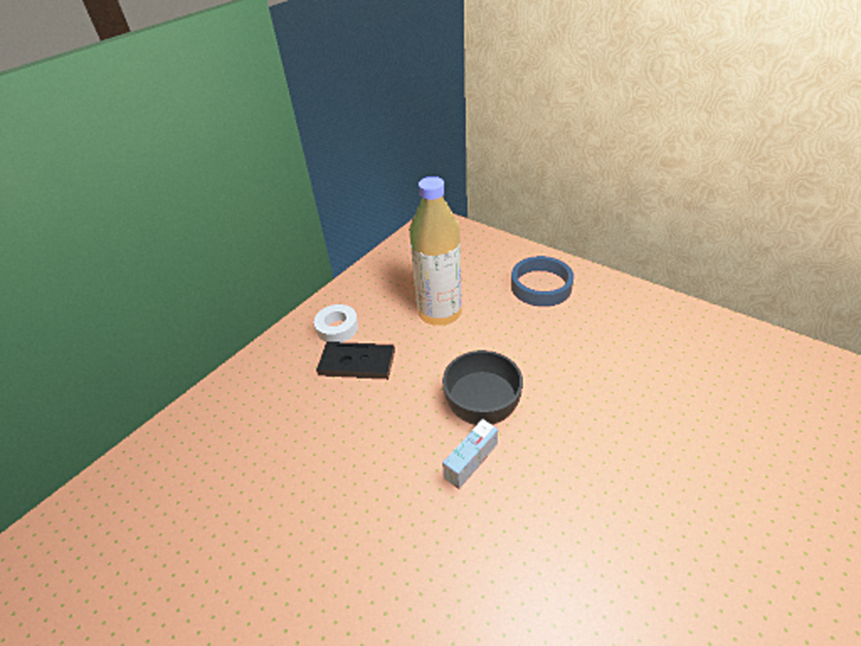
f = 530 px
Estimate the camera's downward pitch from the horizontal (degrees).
44 deg
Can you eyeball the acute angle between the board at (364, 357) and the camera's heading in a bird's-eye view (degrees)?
80 deg
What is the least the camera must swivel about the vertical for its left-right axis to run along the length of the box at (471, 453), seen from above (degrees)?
49 deg
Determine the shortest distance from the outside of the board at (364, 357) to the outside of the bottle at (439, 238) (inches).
2.6 inches
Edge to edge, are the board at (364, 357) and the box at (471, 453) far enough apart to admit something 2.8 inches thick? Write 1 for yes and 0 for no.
1
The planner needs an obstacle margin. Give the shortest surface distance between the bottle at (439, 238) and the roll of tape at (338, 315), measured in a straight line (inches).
3.5 inches
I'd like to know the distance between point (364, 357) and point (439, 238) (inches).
7.5 inches
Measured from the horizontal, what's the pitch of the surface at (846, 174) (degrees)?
90 deg
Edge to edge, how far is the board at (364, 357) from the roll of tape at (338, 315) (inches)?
0.3 inches
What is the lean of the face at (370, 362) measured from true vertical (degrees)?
87 deg
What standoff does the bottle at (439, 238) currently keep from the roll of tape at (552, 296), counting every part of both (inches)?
3.2 inches
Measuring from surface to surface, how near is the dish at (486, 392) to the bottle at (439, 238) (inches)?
3.6 inches
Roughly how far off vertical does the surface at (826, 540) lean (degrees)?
90 deg
